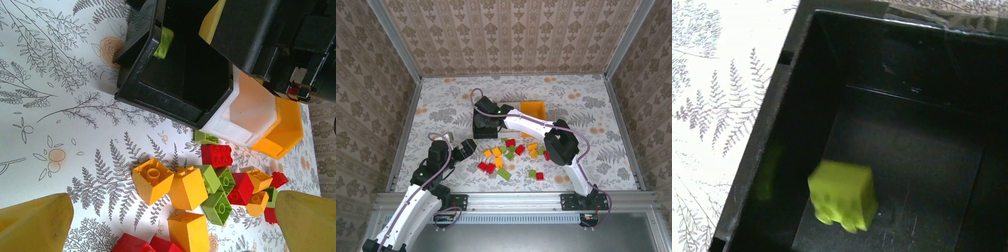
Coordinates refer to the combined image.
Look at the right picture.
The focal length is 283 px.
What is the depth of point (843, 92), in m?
0.195
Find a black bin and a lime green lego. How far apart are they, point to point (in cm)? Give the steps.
Black bin: at (924, 168), depth ≈ 17.9 cm
Lime green lego: at (843, 195), depth ≈ 15.0 cm
Difference across the image ≈ 5.5 cm
Depth difference = 17.9 - 15.0 = 2.9 cm
Total distance = √(difference across the image² + depth difference²) = √(5.5² + 2.9²) = 6.2 cm
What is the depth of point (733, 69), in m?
0.229
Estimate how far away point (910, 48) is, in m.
0.131
